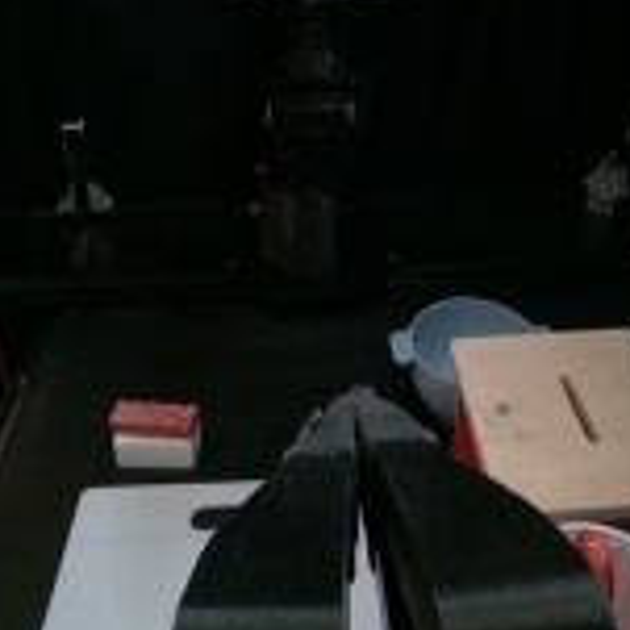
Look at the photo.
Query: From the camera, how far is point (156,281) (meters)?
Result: 0.778
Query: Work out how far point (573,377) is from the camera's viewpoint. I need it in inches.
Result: 18.8
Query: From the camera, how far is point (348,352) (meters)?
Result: 0.698
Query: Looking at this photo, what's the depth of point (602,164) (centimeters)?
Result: 90.3
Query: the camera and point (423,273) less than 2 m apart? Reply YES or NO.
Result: YES
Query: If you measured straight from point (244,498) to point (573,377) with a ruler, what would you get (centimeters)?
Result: 27.2
